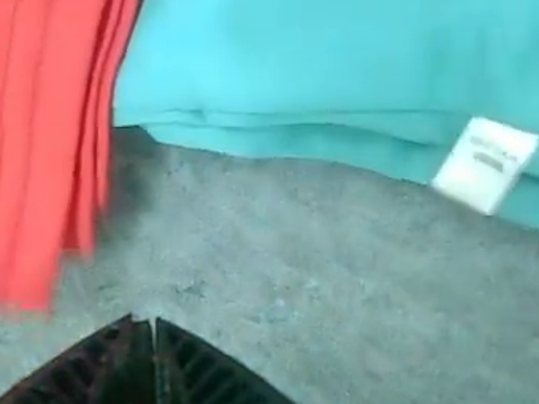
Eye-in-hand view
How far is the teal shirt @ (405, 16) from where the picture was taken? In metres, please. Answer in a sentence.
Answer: Seen from the camera, the teal shirt @ (405, 16) lies at a depth of 0.136 metres.
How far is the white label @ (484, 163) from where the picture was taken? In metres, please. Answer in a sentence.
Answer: Seen from the camera, the white label @ (484, 163) lies at a depth of 0.150 metres.
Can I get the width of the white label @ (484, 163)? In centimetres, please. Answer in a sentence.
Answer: To grasp the white label @ (484, 163), the gripper must open about 1.5 centimetres.
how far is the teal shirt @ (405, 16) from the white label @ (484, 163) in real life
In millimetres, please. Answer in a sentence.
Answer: Between the white label @ (484, 163) and the teal shirt @ (405, 16), the distance is 36 millimetres.
